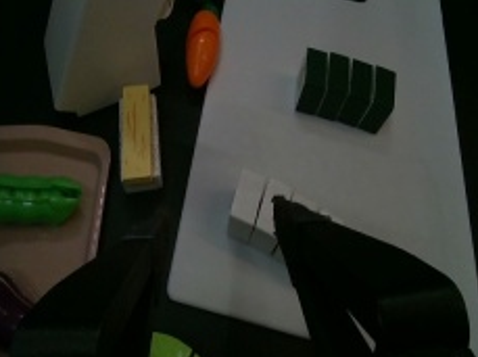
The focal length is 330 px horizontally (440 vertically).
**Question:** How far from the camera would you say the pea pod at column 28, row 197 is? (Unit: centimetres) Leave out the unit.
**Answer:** 29.6

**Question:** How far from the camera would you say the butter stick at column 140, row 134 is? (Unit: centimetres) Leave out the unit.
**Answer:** 31.1

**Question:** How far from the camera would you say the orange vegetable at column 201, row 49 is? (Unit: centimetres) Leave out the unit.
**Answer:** 35.0

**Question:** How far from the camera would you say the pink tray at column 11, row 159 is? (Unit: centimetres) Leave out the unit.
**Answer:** 33.3

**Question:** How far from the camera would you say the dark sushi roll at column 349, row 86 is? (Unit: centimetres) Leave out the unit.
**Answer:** 32.5

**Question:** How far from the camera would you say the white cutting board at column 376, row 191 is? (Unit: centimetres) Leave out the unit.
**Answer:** 33.5

